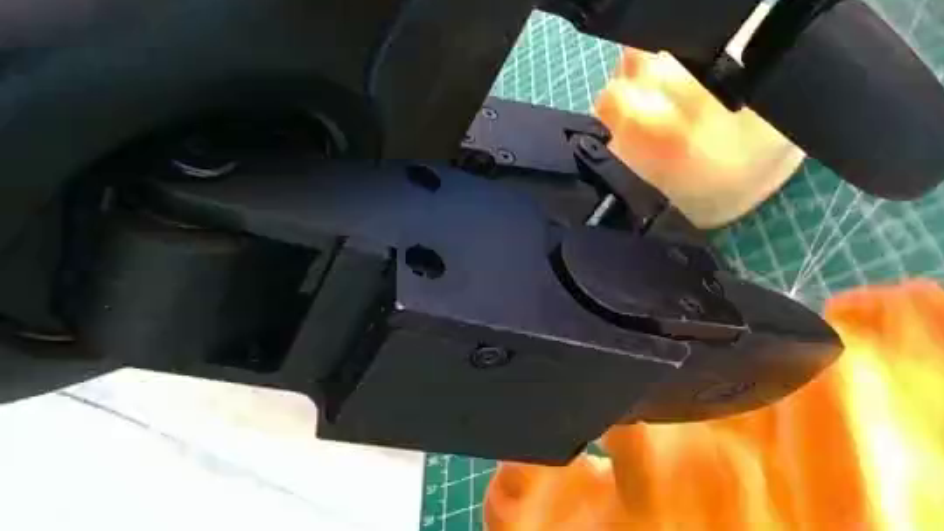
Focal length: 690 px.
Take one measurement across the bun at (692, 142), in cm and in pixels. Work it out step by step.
Real span ≈ 6.4 cm
Edge pixels: (611, 77), (765, 200)
Span in the image = √((765 - 611)² + (200 - 77)²) = 197 px
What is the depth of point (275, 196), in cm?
6.1
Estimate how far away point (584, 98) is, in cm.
31.4
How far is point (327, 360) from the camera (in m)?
0.07
